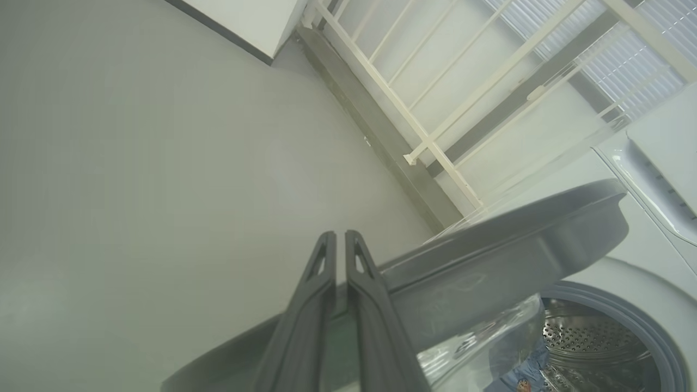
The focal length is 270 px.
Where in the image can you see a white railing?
(454, 120)

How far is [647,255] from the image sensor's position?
35.0 centimetres

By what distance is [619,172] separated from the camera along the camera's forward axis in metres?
0.351

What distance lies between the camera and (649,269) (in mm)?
352

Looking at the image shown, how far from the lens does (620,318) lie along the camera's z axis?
1.271ft

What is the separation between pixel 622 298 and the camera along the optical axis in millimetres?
382

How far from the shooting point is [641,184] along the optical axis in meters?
0.341

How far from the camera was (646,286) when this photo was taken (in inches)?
14.26
